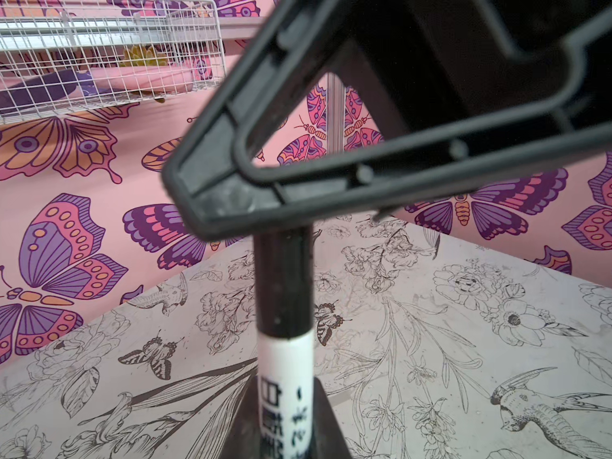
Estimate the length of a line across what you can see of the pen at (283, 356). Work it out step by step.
Actual span ≈ 1.3 cm
Edges: (257, 356), (313, 356)
Span in pixels = 313 - 257 = 56 px
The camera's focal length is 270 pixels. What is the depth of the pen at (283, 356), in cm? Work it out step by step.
Distance = focal length * actual span / span in pixels = 270 * 1.3 / 56 = 6.3 cm
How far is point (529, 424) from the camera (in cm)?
29.9
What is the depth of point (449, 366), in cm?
36.1
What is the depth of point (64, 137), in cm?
40.3
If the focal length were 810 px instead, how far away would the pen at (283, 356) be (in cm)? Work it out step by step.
Distance = focal length * actual span / span in pixels = 810 * 1.3 / 56 = 18.8 cm
